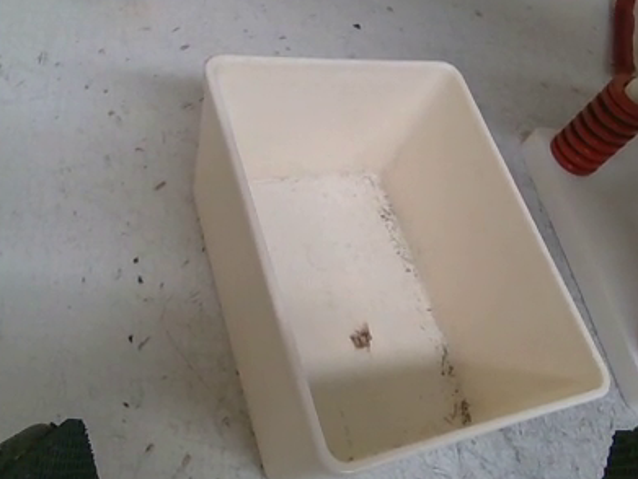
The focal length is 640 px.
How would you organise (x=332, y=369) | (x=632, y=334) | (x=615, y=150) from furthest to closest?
(x=615, y=150) > (x=632, y=334) > (x=332, y=369)

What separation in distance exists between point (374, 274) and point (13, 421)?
15.1 centimetres

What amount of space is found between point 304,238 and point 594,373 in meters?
0.13

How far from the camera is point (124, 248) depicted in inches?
9.99

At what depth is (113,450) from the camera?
0.22 meters

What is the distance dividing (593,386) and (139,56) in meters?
0.24

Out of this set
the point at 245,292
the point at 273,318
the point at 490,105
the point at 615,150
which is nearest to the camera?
the point at 273,318

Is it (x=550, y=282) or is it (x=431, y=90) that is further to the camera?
(x=431, y=90)

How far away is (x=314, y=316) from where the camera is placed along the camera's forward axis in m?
0.26

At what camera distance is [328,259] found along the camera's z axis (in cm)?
28.0

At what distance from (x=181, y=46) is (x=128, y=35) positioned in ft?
0.08

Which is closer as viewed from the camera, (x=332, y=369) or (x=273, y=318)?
(x=273, y=318)

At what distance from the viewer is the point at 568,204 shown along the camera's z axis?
0.33m

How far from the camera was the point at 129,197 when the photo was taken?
0.27m

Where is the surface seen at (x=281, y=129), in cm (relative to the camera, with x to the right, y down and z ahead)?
(-1.5, -4.5, 26.1)

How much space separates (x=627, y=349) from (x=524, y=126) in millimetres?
146

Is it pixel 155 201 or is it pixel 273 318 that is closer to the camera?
pixel 273 318

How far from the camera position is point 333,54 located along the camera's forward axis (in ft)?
1.15

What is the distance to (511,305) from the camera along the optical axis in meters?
0.24

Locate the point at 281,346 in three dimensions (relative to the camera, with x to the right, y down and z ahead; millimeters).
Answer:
(-11, 30, 182)

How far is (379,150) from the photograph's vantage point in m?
0.30

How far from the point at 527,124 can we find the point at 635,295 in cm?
12.2

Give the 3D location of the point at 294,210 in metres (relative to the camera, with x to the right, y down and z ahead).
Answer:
(-0.011, -0.013, 0.287)
